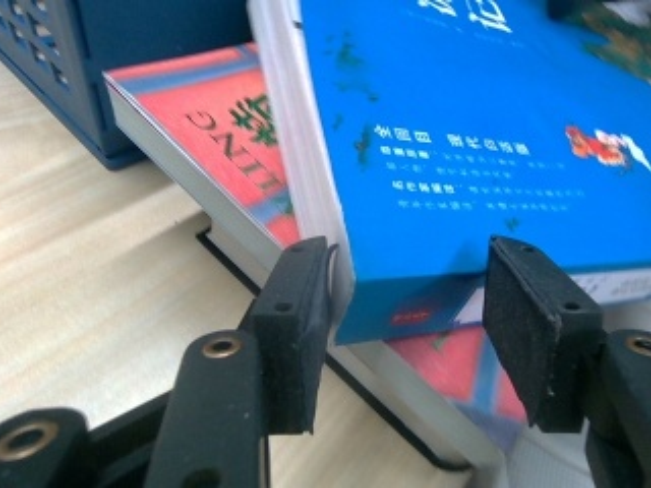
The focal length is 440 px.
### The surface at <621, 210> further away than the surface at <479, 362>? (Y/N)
Y

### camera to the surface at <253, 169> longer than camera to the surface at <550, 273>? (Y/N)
Y

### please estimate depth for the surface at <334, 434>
17.0 centimeters

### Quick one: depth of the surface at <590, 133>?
16.6 centimeters

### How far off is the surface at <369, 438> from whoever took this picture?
17.2 centimeters

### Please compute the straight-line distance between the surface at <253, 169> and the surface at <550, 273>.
9.8 centimeters

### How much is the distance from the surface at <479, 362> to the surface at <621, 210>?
7.7 centimeters

